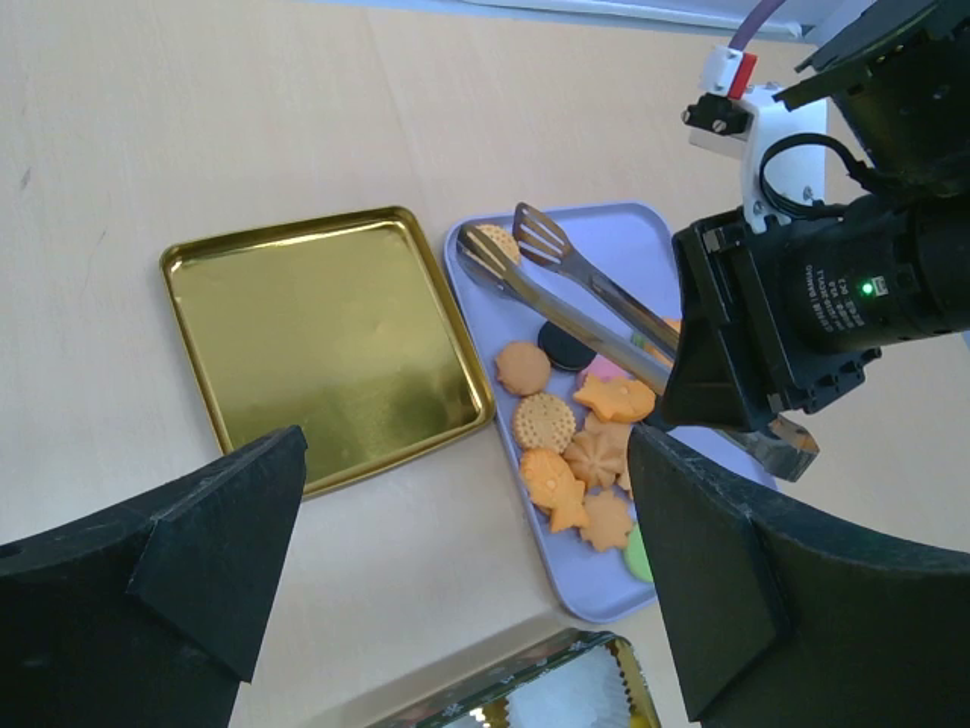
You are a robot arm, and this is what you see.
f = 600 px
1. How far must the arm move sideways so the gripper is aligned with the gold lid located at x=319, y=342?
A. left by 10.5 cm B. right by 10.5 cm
A.
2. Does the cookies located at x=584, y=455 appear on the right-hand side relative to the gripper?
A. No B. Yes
B.
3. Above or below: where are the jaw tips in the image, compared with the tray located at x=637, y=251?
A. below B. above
A.
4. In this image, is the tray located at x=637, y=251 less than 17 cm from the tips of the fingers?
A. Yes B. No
B.
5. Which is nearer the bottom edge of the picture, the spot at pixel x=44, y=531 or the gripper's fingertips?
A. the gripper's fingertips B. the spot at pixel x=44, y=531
B.
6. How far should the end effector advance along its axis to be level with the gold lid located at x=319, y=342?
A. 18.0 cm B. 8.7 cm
A.
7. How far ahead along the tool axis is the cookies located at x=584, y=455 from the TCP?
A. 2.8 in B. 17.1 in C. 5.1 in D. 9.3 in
C.
